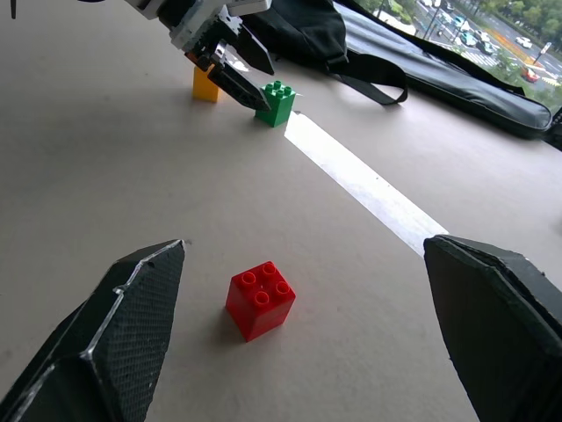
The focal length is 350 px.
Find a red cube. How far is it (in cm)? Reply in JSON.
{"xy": [261, 301], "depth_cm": 19.7}
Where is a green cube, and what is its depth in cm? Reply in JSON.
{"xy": [277, 103], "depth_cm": 37.6}
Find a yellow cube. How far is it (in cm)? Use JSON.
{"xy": [206, 85], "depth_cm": 39.4}
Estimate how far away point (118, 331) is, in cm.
6.4
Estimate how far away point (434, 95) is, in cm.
61.6
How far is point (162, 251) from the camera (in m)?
0.087
